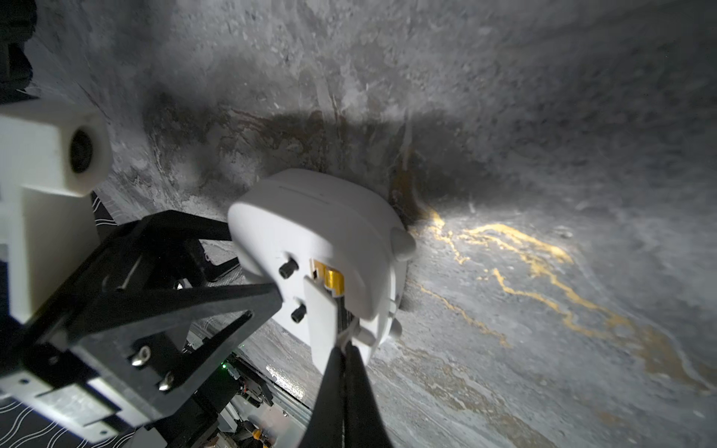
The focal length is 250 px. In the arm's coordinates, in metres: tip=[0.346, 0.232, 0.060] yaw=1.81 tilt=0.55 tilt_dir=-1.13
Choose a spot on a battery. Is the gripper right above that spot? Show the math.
Battery: at (335, 280)
Spot straight below the gripper: (366, 333)
Gap right in the picture ≈ -0.015 m
Gap up in the picture ≈ 0.022 m
Picture right, in the arm's axes = (cos(yaw), sin(yaw)) = (cos(1.81), sin(1.81)) = (-0.237, 0.972)
Picture up, in the arm's axes = (-sin(yaw), cos(yaw)) = (-0.972, -0.237)
Move = gap right × picture right + gap up × picture up = -0.015 × (-0.237, 0.972) + 0.022 × (-0.972, -0.237) = (-0.018, -0.020) m
New position = tip + move = (0.346, 0.232) + (-0.018, -0.020) = (0.328, 0.212) m
Length of the move = √((-0.018)² + (-0.020)²) = 0.027 m
Lined up (within 0.02 m)? 0.027 ≥ 0.02, so no
